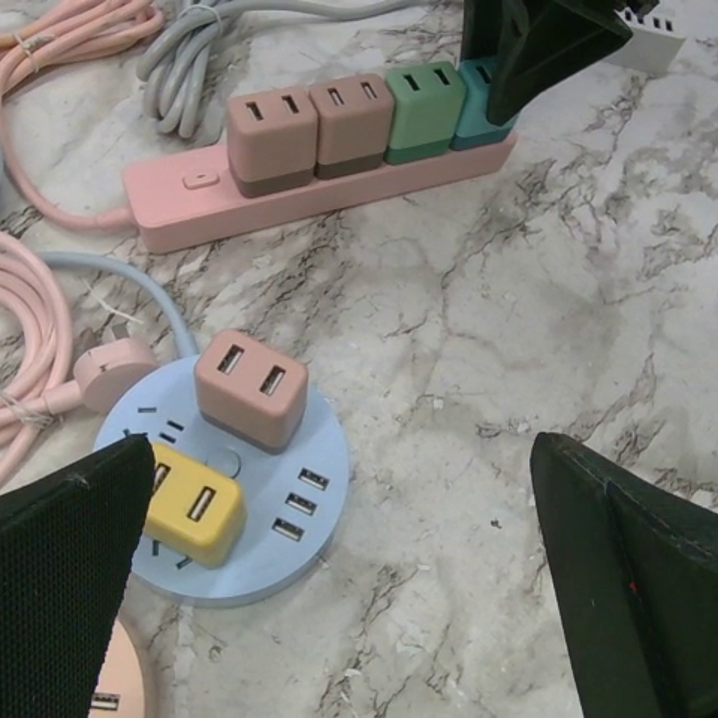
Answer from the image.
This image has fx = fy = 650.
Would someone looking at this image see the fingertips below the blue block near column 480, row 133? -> yes
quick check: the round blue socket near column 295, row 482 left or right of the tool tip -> left
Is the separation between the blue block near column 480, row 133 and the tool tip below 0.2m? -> no
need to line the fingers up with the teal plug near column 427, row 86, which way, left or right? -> right
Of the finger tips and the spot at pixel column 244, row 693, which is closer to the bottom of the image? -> the spot at pixel column 244, row 693
